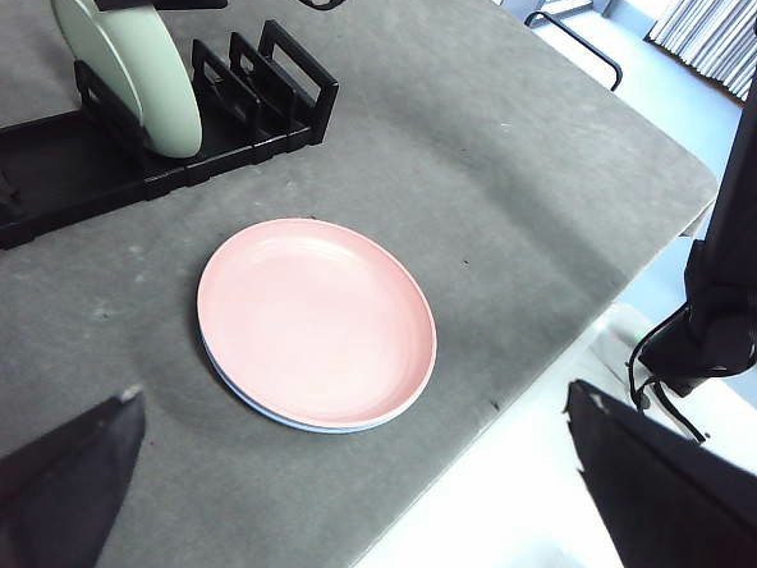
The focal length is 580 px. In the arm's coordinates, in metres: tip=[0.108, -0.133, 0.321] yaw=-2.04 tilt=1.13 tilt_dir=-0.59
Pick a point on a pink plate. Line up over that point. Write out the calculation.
Pink plate: pixel (317, 325)
Where the gripper would land: below the image
Offset right in the image ≈ 0.038 m
Offset up in the image ≈ 0.235 m
Image right, in the arm's axes = (cos(yaw), sin(yaw)) = (cos(-2.04), sin(-2.04)) = (-0.452, -0.892)
Image up, in the arm's axes = (-sin(yaw), cos(yaw)) = (0.892, -0.452)
Move = offset right × image right + offset up × image up = 0.038 × (-0.452, -0.892) + 0.235 × (0.892, -0.452) = (0.192, -0.140) m
Goal = tip + move = (0.108, -0.133) + (0.192, -0.140) = (0.300, -0.273) m
Distance to move = √(0.192² + (-0.140)²) = 0.238 m
Lined up before moving (within 0.02 m)? 0.238 ≥ 0.02, so no
